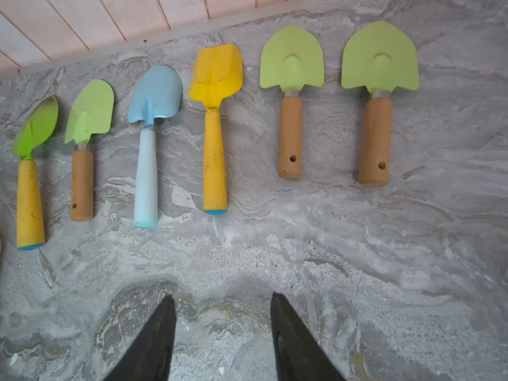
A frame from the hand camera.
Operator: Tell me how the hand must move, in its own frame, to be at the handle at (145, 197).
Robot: 8.8 cm left, 3.1 cm down and 14.2 cm forward
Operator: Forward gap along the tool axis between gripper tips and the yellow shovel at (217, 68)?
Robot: approximately 22.2 cm
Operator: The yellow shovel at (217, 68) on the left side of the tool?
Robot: yes
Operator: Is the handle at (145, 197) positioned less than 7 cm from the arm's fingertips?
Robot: no
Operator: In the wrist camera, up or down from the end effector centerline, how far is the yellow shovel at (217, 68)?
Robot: 8.6 cm up
